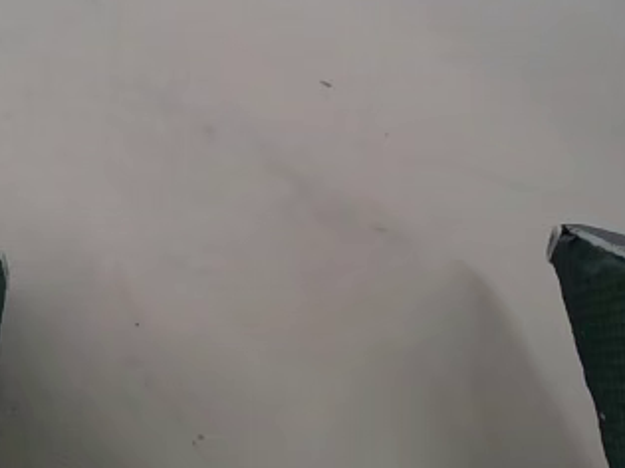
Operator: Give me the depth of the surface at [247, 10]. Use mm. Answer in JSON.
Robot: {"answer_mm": 150}
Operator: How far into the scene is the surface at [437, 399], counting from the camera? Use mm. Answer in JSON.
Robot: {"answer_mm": 109}
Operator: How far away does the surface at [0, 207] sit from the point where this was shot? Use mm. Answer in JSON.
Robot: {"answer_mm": 110}
